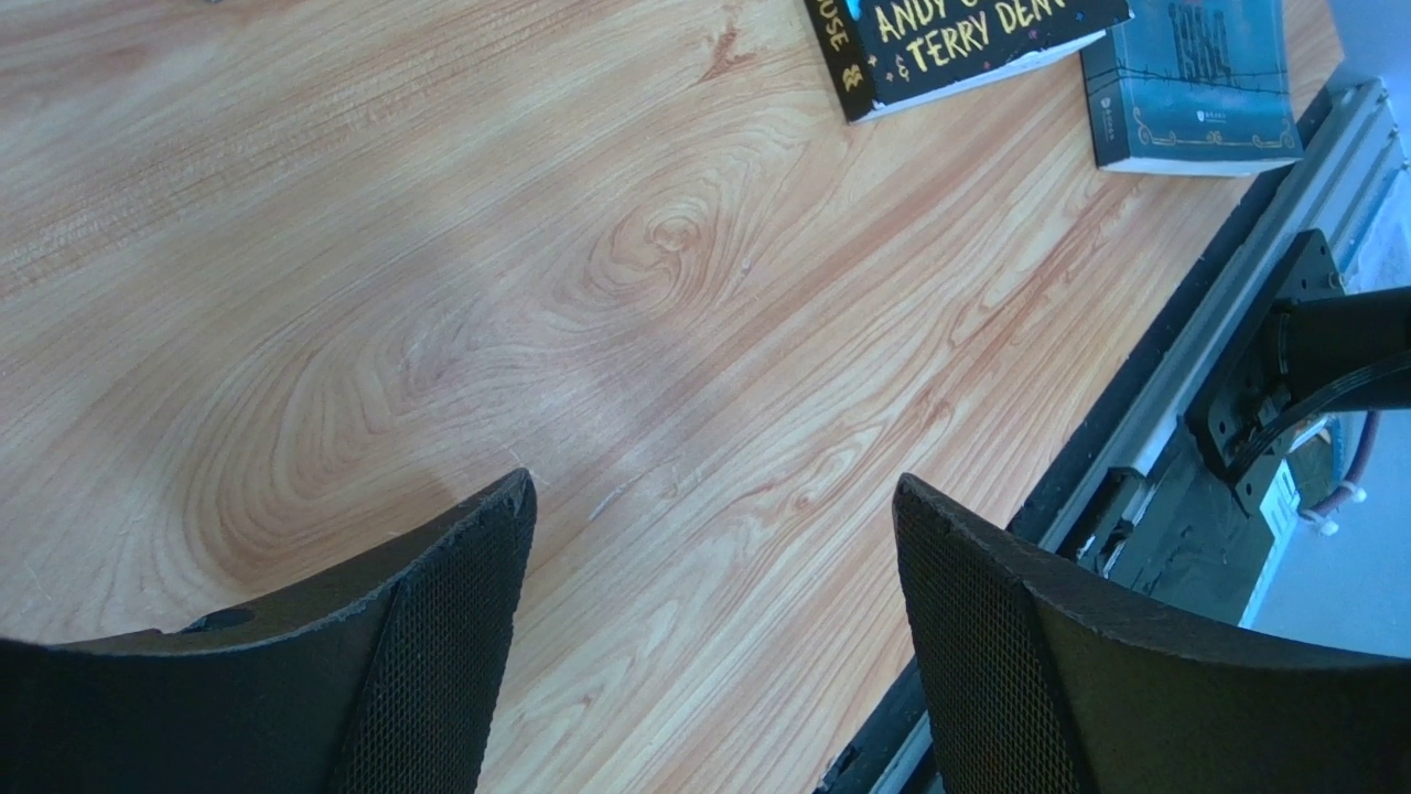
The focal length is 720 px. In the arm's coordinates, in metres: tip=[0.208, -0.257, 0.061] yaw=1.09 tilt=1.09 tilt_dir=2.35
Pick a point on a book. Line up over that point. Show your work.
Book: pixel (913, 51)
Spot straight below the gripper: (612, 494)
Gap right in the picture ≈ 0.094 m
Gap up in the picture ≈ 0.149 m
Picture right, in the arm's axes = (cos(yaw), sin(yaw)) = (cos(1.09), sin(1.09)) = (0.462, 0.887)
Picture up, in the arm's axes = (-sin(yaw), cos(yaw)) = (-0.887, 0.462)
Move = gap right × picture right + gap up × picture up = 0.094 × (0.462, 0.887) + 0.149 × (-0.887, 0.462) = (-0.089, 0.152) m
Target = tip + move = (0.208, -0.257) + (-0.089, 0.152) = (0.119, -0.105) m
Length of the move = √((-0.089)² + 0.152²) = 0.176 m
Lined up to begin with (within 0.02 m)? 0.176 ≥ 0.02, so no
